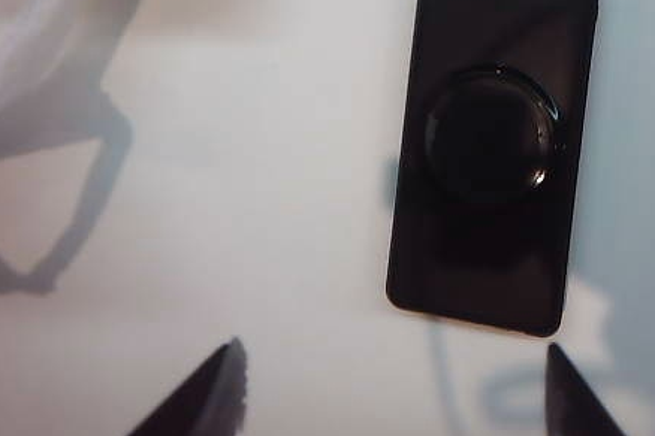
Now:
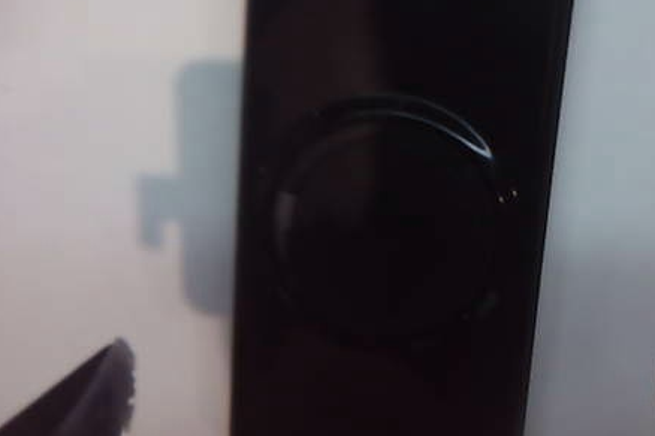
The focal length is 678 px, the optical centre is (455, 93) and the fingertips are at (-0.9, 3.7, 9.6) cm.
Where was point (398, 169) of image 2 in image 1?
[493, 105]
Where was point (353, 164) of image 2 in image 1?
[469, 102]
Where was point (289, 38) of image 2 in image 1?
[438, 31]
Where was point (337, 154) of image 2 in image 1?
[460, 96]
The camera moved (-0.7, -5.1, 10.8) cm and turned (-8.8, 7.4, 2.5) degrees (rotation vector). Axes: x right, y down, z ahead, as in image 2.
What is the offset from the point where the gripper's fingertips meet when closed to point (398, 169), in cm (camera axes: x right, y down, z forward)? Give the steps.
Match in image 1: (493, 105)
Lens distortion: small
With the camera's turn undone = (493, 105) rotated by (8.8, -7.4, -2.5) degrees = (403, 0)
Shift in y = 0 - 169 = -169 px
Pixels from centre = 0 - 93 = -93 px
Depth = (focal length · move down - pixels from centre · move ahead) / shift = (678 · (-5.1) - (-93) · 10.8) / (-169) = (-3457.8 - (-1004.4)) / (-169) = -2453.4 / (-169) = 14.5 cm
Right of the camera = (x - centre x) · depth / focal length = (398 - 455) · 14.5 / 678 = -1.2 cm
Down from the camera = (y - centre y) · depth / focal length = (169 - 93) · 14.5 / 678 = 1.6 cm
From the fingertips = (right, down, depth) - fingertips = (-1.2, 1.6, 14.5) - (-0.9, 3.7, 9.6) = (-0.3, -2.1, 4.9) cm
Between the fingers? no
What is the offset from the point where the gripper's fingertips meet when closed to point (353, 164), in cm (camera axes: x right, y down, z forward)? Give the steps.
Match in image 1: (469, 102)
Lens distortion: small
With the camera's turn undone = (469, 102) rotated by (8.8, -7.4, -2.5) degrees = (379, -2)
Shift in y = -2 - 164 = -166 px
Pixels from centre = -2 - 93 = -95 px
Depth = (focal length · move down - pixels from centre · move ahead) / shift = (678 · (-5.1) - (-95) · 10.8) / (-166) = (-3457.8 - (-1026)) / (-166) = -2431.8 / (-166) = 14.6 cm
Right of the camera = (x - centre x) · depth / focal length = (353 - 455) · 14.6 / 678 = -2.2 cm
Down from the camera = (y - centre y) · depth / focal length = (164 - 93) · 14.6 / 678 = 1.5 cm
From the fingertips = (right, down, depth) - fingertips = (-2.2, 1.5, 14.6) - (-0.9, 3.7, 9.6) = (-1.3, -2.2, 5.0) cm
Between the fingers? no
